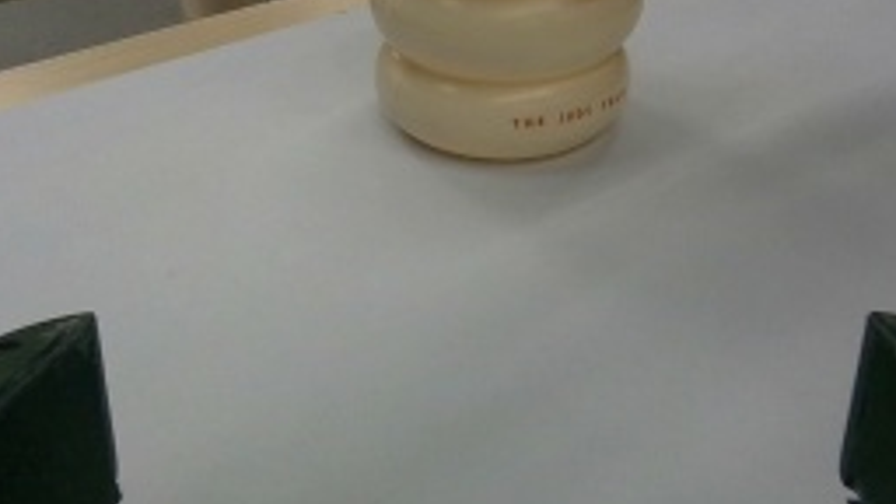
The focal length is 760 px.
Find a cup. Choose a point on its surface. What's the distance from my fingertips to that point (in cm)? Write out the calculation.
Where the fingertips would meet: pixel (481, 334), depth ≈ 11.4 cm
Cup: pixel (509, 12), depth ≈ 26.2 cm
Ahead = object depth - fingertip depth = 26.2 - 11.4 = 14.8 cm
Right of the fingertips ≈ 2.2 cm
Down from the fingertips ≈ -10.1 cm
Distance = √(ahead² + right² + down²) = √(14.8² + 2.2² + (-10.1)²) = 18.1 cm
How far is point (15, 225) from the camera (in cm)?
27.7
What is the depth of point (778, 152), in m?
0.31
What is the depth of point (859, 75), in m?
0.36
